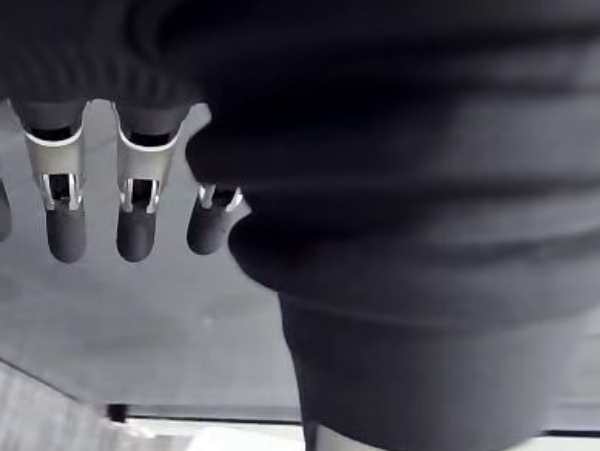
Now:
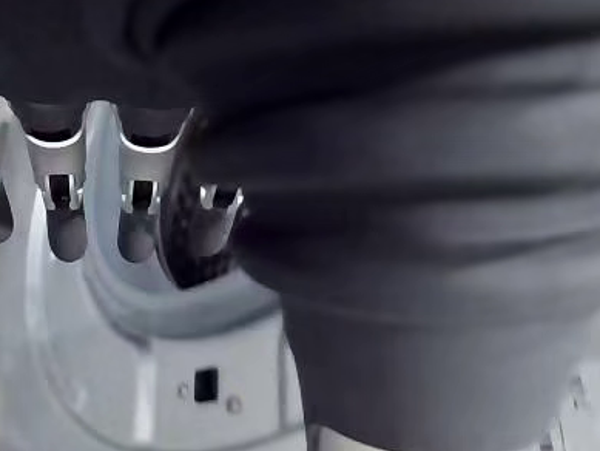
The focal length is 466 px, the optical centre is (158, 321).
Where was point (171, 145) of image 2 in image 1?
on the gripper
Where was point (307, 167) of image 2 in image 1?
on the gripper
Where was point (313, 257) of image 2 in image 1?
on the gripper
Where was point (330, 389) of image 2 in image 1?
on the gripper
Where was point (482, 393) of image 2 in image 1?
on the gripper
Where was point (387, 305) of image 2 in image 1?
on the gripper
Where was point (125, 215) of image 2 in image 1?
on the gripper
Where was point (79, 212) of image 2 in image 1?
on the gripper
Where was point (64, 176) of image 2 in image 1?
on the gripper
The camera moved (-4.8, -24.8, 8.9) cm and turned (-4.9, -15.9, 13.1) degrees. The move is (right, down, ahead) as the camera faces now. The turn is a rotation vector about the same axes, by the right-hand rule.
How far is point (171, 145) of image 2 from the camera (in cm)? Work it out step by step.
Same point in image 1: it moves with the camera, so can't triangulate
Estimated depth: about 13.5 cm
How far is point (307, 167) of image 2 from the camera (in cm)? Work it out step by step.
Same point in image 1: it moves with the camera, so can't triangulate
Estimated depth: about 5.5 cm
